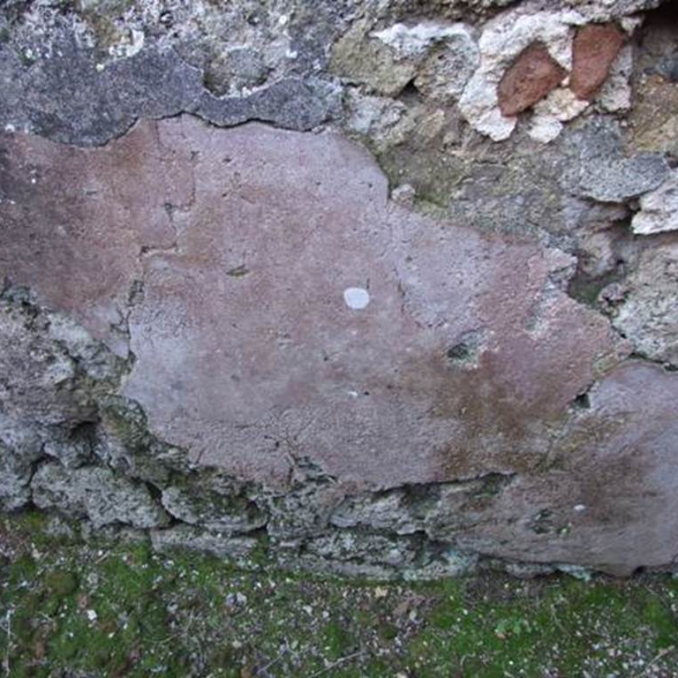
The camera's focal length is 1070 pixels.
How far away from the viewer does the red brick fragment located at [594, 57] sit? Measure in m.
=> 1.349 m
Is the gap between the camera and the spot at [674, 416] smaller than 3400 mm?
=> Yep
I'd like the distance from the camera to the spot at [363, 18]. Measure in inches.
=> 53.2 in
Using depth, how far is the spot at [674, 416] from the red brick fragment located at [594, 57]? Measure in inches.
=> 22.6 in
